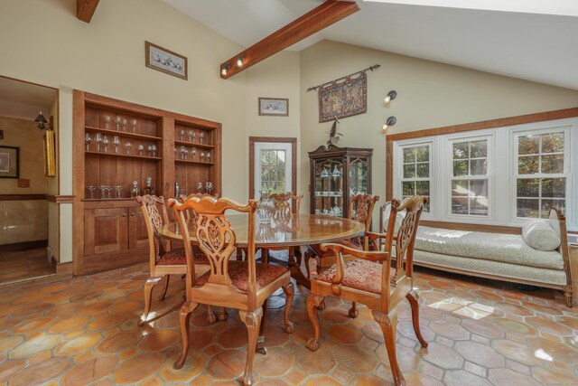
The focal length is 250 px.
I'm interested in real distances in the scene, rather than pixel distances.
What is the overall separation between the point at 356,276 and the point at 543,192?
10.0ft

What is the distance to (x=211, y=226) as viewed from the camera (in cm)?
133

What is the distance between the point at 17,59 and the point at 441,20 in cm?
435

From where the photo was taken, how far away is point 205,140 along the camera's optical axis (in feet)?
15.0

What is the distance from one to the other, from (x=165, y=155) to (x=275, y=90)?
261 cm

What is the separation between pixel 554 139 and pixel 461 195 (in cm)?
112

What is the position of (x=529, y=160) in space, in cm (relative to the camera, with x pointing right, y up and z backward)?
(297, 40, -306)

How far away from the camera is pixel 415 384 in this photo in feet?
4.37

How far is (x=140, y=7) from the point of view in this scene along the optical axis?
351 cm

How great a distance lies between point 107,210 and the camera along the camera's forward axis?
3195 mm

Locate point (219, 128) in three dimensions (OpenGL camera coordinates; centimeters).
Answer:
(-128, 117, -454)

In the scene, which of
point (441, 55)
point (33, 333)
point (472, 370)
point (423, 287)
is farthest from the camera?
point (441, 55)

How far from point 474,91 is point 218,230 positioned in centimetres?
379

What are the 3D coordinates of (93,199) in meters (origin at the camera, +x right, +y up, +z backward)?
(-2.41, -0.08, -3.06)

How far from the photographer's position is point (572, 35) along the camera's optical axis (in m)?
1.93

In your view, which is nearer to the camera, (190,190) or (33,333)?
(33,333)

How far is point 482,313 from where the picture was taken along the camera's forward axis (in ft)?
6.84

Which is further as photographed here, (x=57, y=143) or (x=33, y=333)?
(x=57, y=143)

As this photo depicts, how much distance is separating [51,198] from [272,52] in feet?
11.7

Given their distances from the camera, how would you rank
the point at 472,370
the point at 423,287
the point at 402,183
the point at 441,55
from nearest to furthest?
the point at 472,370
the point at 423,287
the point at 441,55
the point at 402,183

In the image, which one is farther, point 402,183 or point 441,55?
point 402,183

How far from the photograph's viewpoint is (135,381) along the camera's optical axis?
135 centimetres

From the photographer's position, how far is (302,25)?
3.31 m
